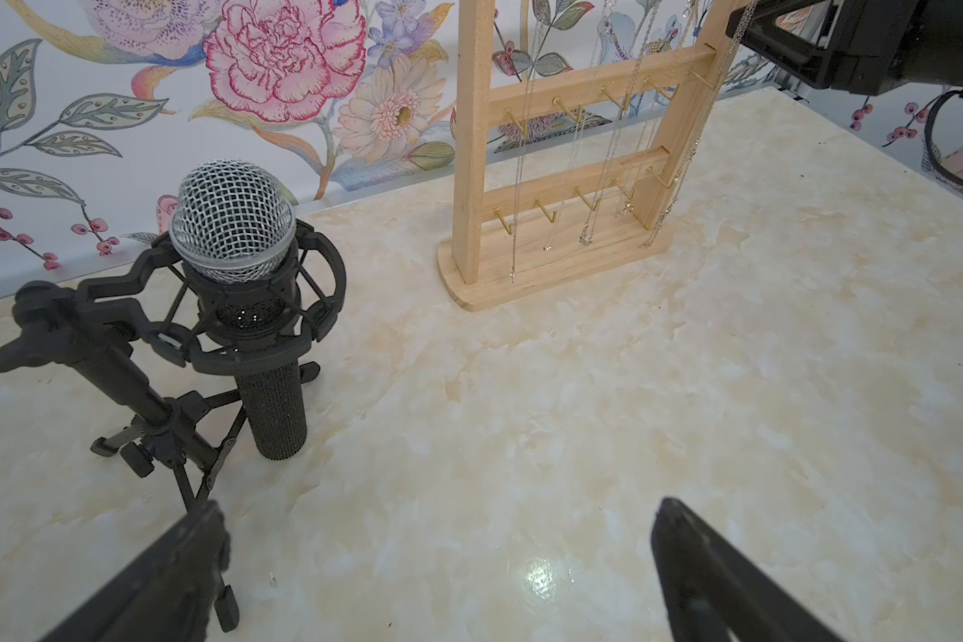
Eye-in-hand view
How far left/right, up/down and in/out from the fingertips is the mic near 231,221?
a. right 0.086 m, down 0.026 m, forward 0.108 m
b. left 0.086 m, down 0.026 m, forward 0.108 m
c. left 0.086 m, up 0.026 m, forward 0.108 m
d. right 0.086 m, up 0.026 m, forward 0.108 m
c
